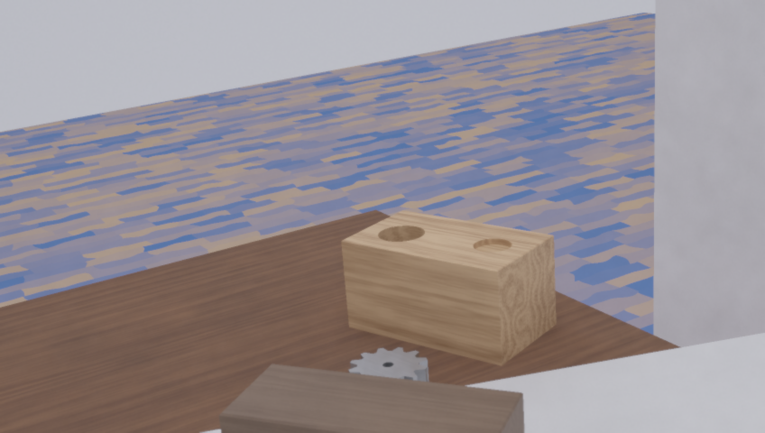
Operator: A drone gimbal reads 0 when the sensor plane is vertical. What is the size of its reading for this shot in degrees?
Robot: 19
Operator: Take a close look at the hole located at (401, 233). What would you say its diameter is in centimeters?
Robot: 2.7
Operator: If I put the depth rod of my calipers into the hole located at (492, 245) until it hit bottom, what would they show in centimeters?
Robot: 0.4
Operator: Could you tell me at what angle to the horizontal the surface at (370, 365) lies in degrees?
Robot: 0
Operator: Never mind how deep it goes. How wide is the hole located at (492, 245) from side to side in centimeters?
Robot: 2.1
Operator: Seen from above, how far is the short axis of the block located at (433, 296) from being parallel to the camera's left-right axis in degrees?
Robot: 51
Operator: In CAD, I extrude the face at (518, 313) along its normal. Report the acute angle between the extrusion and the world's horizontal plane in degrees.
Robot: 0
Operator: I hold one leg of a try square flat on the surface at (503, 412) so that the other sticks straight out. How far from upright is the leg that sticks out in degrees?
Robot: 1
